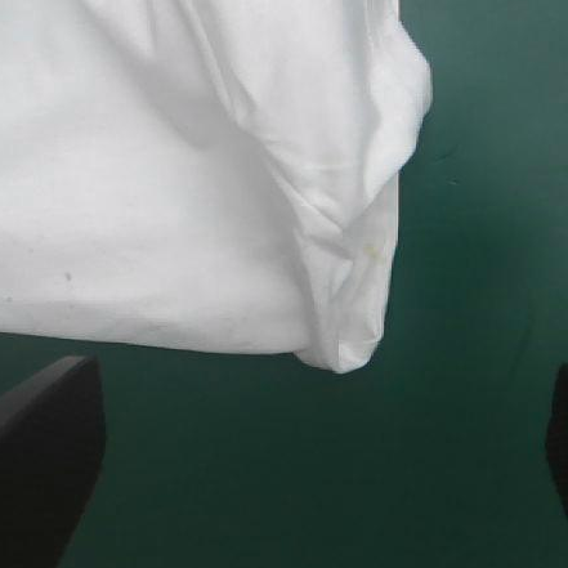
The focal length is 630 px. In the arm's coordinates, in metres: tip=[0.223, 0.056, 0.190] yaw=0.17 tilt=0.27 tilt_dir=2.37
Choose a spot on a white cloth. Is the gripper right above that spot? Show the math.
White cloth: pixel (160, 146)
Spot straight below the gripper: (370, 291)
Offset right in the picture ~ -0.078 m
Offset up in the picture ~ 0.047 m
Picture right, in the arm's axes = (cos(yaw), sin(yaw)) = (cos(0.17), sin(0.17)) = (0.986, 0.169)
Picture up, in the arm's axes = (-sin(yaw), cos(yaw)) = (-0.169, 0.986)
Move = offset right * picture right + offset up * picture up = -0.078 * (0.986, 0.169) + 0.047 * (-0.169, 0.986) = (-0.085, 0.033) m
New position = tip + move = (0.223, 0.056) + (-0.085, 0.033) = (0.138, 0.089) m
Length of the move = sqrt((-0.085)**2 + 0.033**2) = 0.091 m
Lined up (within 0.02 m)? 0.091 >= 0.02, so no
